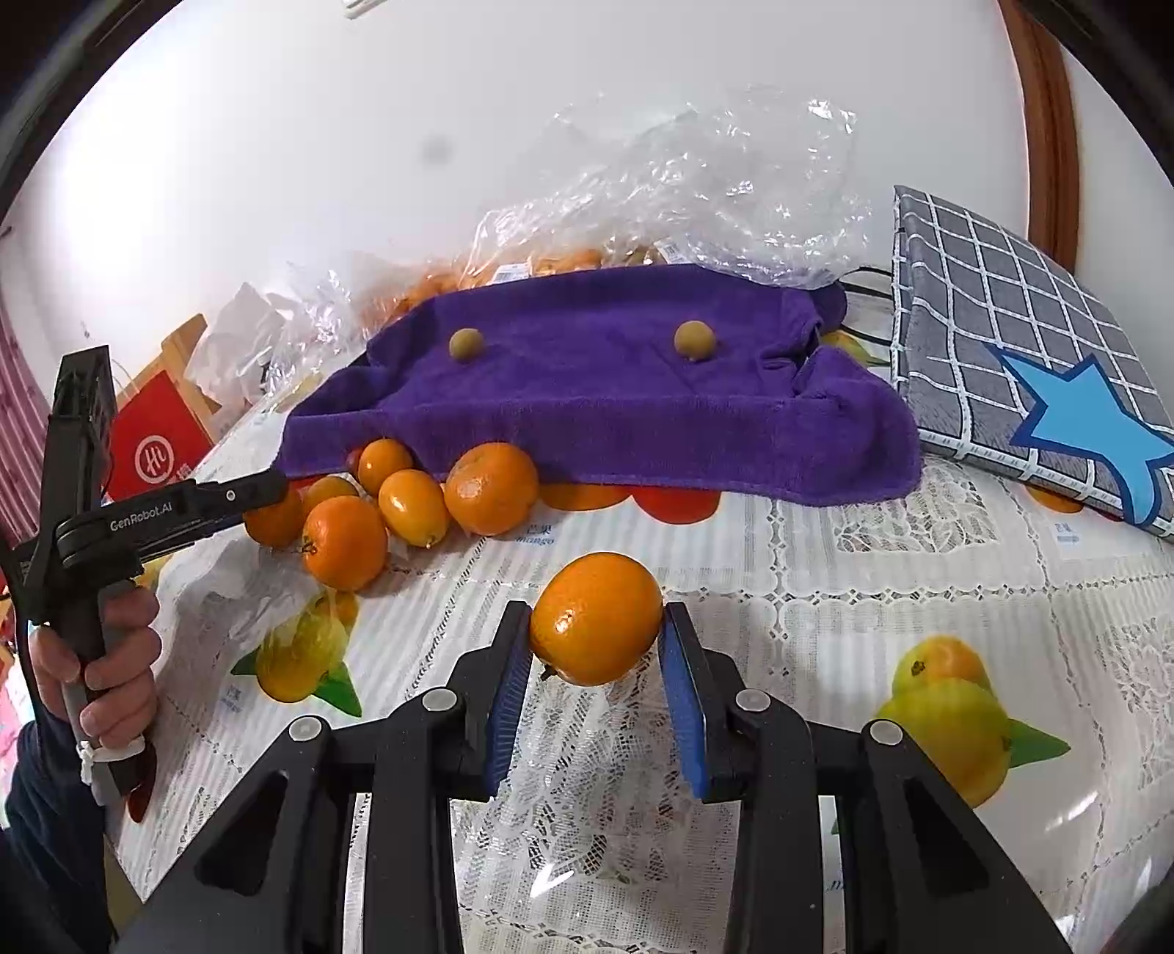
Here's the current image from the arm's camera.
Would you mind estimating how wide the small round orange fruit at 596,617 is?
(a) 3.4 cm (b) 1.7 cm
a
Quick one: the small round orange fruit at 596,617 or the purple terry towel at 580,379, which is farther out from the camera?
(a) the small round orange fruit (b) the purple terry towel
b
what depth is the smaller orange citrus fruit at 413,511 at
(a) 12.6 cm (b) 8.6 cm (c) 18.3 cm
c
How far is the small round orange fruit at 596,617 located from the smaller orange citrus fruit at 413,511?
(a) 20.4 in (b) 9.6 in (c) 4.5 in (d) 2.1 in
c
